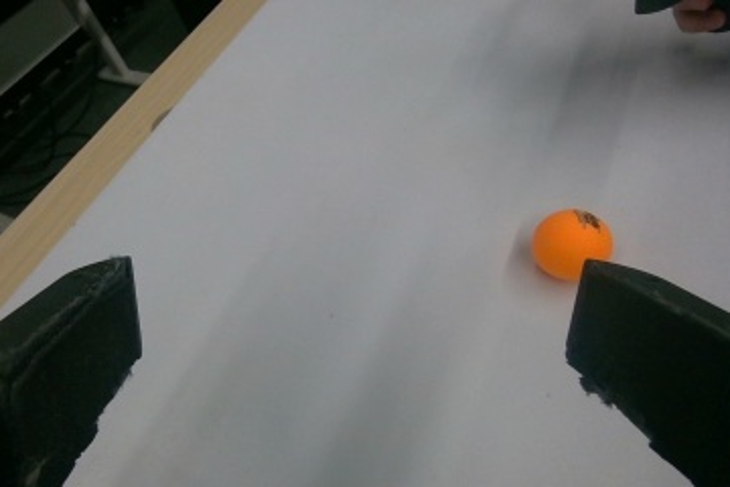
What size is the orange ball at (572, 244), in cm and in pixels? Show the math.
Physical size ≈ 3.9 cm
Edges: (572, 210), (572, 281)
Size in the image = 281 − 210 = 71 px
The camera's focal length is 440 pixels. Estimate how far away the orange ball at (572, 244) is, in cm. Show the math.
Distance = focal length × physical size ÷ size in the image = 440 × 3.9 ÷ 71 = 24.2 cm
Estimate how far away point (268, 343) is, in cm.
27.9
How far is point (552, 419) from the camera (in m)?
0.224
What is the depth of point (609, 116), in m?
0.322
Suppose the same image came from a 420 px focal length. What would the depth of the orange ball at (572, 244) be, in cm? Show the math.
Distance = focal length × physical size ÷ size in the image = 420 × 3.9 ÷ 71 = 23.1 cm
